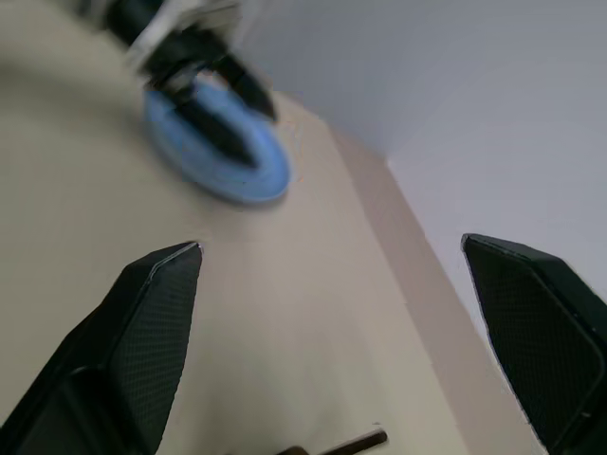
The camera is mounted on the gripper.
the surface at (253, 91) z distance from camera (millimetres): 333
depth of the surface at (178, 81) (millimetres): 273
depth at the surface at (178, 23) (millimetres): 247
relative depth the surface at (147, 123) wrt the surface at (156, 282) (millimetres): 306
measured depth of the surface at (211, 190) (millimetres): 390
